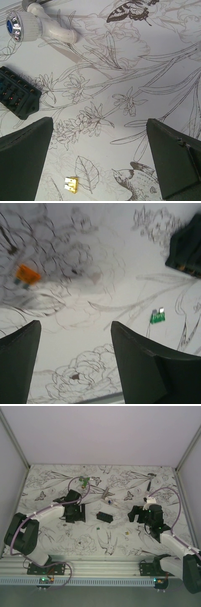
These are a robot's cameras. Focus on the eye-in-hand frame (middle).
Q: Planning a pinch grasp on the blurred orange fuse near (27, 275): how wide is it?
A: 18 mm.
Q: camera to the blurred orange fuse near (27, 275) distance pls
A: 143 mm.
